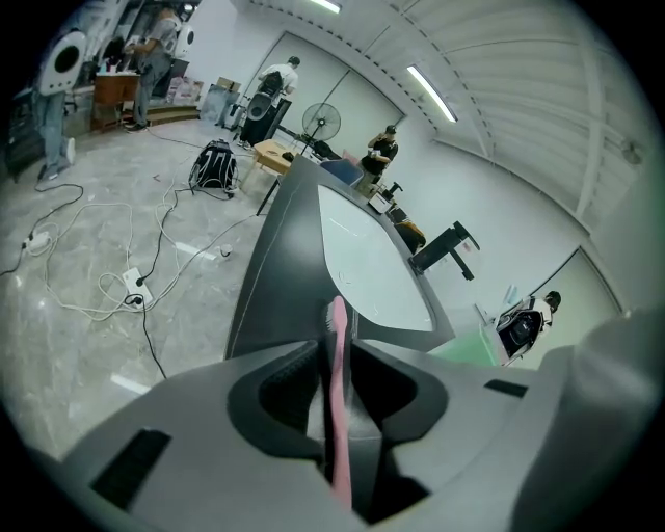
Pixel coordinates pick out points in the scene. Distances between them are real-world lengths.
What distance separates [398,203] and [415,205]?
0.562m

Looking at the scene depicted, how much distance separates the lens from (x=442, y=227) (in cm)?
270.4

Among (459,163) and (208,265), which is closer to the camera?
(208,265)

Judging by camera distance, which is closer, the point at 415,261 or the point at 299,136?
the point at 415,261

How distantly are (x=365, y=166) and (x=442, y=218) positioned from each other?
73.75 inches

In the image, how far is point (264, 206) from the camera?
57.95 inches

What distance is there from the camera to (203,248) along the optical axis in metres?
0.853

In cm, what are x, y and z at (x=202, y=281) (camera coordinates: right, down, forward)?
(-76.4, 8.5, 75.2)

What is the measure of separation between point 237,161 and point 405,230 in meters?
2.588

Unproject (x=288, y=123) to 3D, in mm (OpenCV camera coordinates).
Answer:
(-1117, -3504, 2965)

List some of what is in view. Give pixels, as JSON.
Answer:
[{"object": "pink toothbrush", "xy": [338, 396]}]

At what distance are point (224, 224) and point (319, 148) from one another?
3.474 metres

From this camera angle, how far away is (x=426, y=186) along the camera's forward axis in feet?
10.546

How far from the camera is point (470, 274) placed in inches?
12.76

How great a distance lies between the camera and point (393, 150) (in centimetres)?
243.6

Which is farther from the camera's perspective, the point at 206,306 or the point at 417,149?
the point at 417,149

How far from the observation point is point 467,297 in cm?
204.3

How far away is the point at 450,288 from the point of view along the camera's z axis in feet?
7.577
